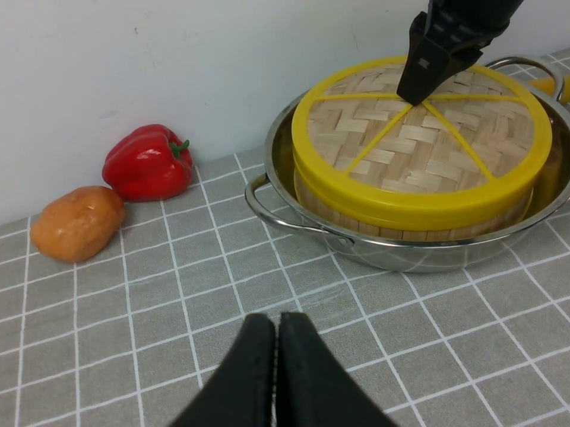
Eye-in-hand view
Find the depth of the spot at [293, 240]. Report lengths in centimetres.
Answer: 50.6 cm
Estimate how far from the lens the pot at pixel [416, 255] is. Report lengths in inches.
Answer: 16.5 in
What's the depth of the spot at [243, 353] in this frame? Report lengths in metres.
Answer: 0.094 m
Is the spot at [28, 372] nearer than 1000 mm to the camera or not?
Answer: yep
